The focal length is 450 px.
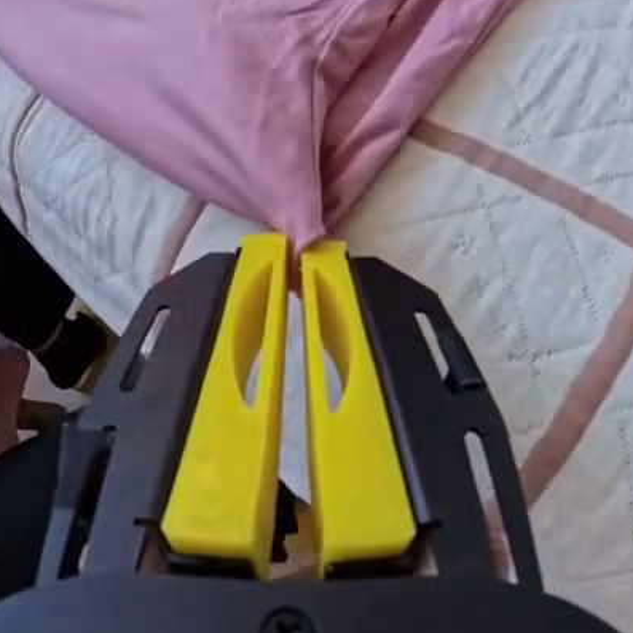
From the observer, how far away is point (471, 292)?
15.6 centimetres

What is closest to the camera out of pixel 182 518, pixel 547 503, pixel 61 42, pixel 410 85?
pixel 182 518

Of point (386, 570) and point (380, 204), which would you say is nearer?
point (386, 570)

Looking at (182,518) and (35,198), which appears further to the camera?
(35,198)

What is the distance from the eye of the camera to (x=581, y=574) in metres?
0.130

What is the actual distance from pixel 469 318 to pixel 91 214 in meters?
0.197

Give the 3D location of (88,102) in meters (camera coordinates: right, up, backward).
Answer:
(-0.131, 0.122, -0.218)

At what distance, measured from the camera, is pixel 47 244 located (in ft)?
0.904

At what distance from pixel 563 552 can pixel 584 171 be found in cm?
14.4

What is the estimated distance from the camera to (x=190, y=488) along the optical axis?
0.066 m

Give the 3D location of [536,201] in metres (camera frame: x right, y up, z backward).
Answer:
(0.084, 0.043, -0.156)

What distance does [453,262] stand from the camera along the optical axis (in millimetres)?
159

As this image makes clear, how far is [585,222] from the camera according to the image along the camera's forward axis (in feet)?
0.488

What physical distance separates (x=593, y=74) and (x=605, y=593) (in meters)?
0.214

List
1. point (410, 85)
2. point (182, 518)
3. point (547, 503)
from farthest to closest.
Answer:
point (410, 85)
point (547, 503)
point (182, 518)

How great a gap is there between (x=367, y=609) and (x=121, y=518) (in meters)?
0.038

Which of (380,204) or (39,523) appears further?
(39,523)

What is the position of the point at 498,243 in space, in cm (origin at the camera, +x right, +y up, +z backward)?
(6.7, 2.7, -15.6)

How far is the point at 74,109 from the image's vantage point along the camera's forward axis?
224 millimetres

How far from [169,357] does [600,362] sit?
138mm

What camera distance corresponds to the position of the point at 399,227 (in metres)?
0.168

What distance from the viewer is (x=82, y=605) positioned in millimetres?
46

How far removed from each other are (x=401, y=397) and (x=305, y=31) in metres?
0.191
